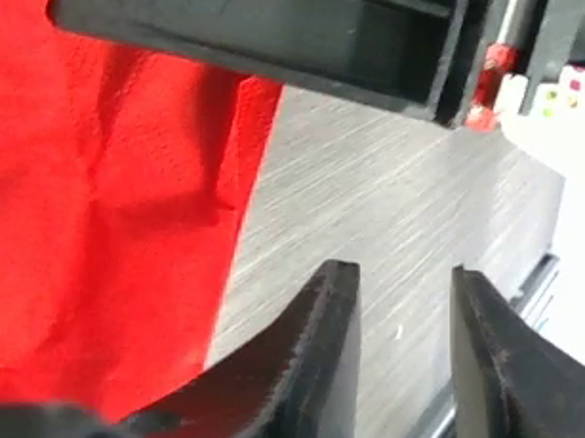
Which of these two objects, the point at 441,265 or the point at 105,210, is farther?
the point at 441,265

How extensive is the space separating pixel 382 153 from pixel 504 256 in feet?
0.907

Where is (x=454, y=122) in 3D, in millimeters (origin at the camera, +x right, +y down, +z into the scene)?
(36, -21, 162)

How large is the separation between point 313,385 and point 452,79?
0.312 ft

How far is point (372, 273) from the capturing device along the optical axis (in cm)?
35.0

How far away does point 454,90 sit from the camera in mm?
160

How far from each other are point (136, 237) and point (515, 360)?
0.115m

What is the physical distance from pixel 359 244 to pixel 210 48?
188 millimetres

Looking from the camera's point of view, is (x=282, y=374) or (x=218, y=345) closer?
(x=282, y=374)

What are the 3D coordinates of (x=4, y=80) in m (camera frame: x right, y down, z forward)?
(-0.052, -0.026, 0.147)

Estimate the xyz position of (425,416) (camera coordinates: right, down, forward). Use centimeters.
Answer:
(9.0, 13.2, 50.1)

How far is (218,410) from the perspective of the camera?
7.7cm

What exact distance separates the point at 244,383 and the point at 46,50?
91mm

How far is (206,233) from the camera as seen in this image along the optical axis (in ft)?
0.625

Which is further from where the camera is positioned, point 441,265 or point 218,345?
point 441,265

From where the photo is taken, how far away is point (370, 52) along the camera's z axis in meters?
0.162

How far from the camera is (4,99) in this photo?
0.149 m

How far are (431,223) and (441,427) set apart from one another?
0.190m

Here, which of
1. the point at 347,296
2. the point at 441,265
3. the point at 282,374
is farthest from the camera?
the point at 441,265

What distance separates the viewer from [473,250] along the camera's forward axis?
19.04 inches

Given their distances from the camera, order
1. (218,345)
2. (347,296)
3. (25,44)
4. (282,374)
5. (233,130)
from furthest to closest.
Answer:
1. (218,345)
2. (233,130)
3. (25,44)
4. (347,296)
5. (282,374)

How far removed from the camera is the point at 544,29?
15.4cm

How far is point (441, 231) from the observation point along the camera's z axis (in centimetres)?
41.5
